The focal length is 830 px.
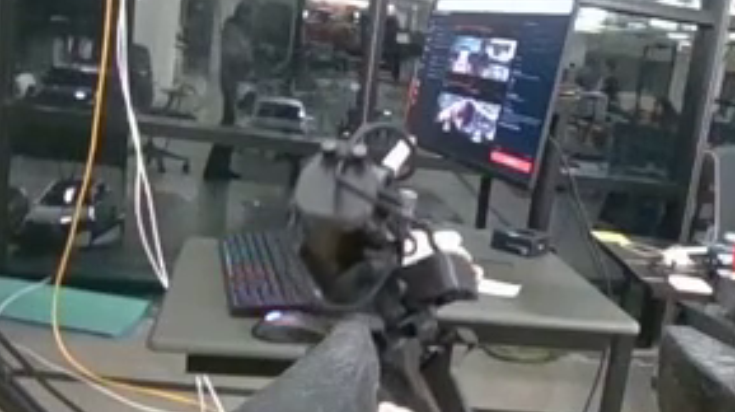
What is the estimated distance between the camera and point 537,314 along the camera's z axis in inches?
52.34

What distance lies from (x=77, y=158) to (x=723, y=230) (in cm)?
273.6

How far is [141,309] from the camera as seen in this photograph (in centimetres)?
374.6

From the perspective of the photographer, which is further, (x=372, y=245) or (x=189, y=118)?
(x=189, y=118)

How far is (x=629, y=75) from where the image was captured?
3560mm

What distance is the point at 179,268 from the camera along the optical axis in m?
1.622

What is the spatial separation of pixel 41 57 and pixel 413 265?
3.374 metres

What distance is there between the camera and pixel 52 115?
366.6 centimetres

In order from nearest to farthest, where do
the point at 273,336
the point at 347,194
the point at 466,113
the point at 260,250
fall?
1. the point at 347,194
2. the point at 273,336
3. the point at 466,113
4. the point at 260,250

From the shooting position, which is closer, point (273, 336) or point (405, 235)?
point (405, 235)

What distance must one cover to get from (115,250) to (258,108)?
89.5 cm

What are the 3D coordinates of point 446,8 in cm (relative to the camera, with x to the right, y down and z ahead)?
(16.2, -39.5, 165.5)

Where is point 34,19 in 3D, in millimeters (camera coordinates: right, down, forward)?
(-1378, -780, 3605)

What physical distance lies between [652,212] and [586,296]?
2.375 meters

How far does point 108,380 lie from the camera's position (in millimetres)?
3171

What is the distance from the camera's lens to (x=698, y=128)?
354.0cm

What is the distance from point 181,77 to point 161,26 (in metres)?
0.227

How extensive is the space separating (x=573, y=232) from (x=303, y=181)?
2.907 m

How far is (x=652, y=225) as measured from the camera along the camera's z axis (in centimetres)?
365.7

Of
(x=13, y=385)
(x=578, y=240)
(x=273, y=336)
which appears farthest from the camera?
(x=578, y=240)

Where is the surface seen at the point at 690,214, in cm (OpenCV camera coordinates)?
(140.9, 3.9, 346.7)

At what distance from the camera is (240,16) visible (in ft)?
11.871
